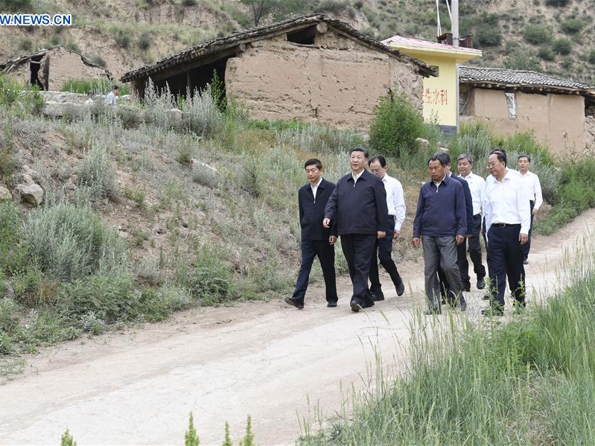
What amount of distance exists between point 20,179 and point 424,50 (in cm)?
2164

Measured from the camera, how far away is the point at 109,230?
977cm

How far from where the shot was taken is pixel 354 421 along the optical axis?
14.3 ft

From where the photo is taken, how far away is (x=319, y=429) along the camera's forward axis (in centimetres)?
466

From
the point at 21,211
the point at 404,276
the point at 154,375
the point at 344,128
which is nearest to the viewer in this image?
the point at 154,375

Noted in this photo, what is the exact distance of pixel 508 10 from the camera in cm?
6071

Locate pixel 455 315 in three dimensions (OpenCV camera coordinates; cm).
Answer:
(130, 76, 558)

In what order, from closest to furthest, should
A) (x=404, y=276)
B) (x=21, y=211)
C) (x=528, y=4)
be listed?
(x=21, y=211) < (x=404, y=276) < (x=528, y=4)

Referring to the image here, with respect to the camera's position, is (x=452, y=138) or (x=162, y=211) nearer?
(x=162, y=211)

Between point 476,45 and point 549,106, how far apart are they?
28504mm

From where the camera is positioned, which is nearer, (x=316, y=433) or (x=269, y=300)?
(x=316, y=433)

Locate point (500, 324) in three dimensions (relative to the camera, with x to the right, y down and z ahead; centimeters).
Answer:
(171, 85, 573)

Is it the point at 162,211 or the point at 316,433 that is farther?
the point at 162,211

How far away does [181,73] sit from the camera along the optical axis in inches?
837

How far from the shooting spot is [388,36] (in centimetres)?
5346

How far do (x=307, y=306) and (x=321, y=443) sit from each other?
16.3 feet

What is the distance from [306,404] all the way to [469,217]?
5.09 metres

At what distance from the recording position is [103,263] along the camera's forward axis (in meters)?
9.06

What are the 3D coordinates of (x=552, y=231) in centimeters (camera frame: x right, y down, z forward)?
(639, 22, 1706)

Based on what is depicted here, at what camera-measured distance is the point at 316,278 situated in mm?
11106

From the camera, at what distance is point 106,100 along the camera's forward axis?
1509cm

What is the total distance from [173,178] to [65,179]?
2.17m

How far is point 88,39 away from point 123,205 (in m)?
34.8
